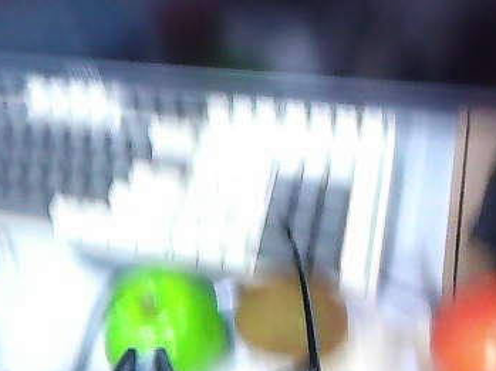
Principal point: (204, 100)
Question: How far and in which direction is the green apple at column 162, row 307 from the gripper's fingertips? Give it as x, y, z in centimeters using camera axes x right, y down, z forward.
Answer: -1.6, 8.8, 29.6

